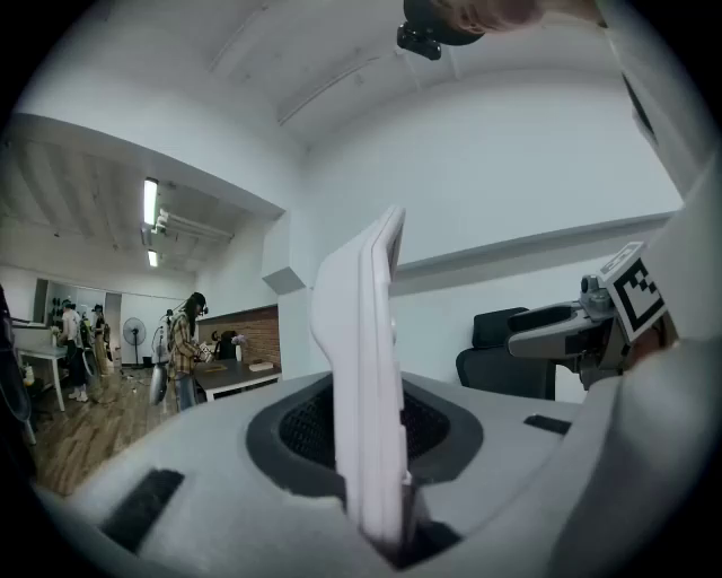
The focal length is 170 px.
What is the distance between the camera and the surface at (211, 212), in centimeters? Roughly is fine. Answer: Around 224 cm
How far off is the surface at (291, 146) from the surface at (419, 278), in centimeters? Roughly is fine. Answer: Around 183 cm
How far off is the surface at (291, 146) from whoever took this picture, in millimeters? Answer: Around 1404 mm
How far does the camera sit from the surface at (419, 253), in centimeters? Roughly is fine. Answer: Around 86 cm
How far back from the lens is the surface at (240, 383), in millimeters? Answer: Around 1153 mm
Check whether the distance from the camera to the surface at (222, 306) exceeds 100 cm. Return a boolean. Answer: True
